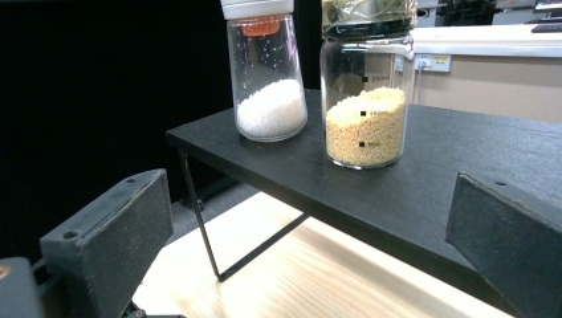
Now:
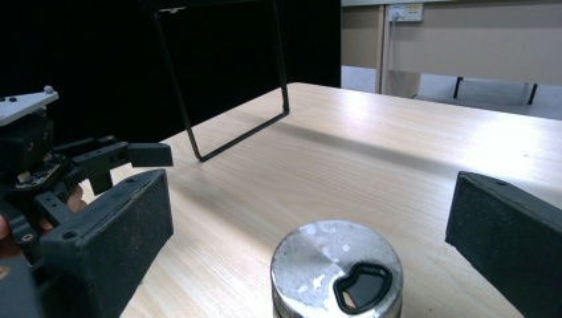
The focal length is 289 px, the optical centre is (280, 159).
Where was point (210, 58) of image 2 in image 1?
hidden
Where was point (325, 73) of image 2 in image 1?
hidden
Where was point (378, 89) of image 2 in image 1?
hidden
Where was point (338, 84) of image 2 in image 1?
hidden
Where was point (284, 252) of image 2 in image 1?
out of view
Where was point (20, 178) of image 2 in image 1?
out of view
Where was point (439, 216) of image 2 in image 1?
out of view
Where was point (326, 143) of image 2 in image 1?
[356, 269]
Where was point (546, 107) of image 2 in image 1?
out of view
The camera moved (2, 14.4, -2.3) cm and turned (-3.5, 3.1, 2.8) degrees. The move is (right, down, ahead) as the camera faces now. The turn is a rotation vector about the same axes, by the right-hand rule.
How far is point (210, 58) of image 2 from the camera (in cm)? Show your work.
Match in image 1: hidden, so can't triangulate
Depth by eye ≈ 107.1 cm
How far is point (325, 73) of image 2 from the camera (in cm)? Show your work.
Match in image 1: hidden, so can't triangulate
Depth by eye ≈ 150.1 cm
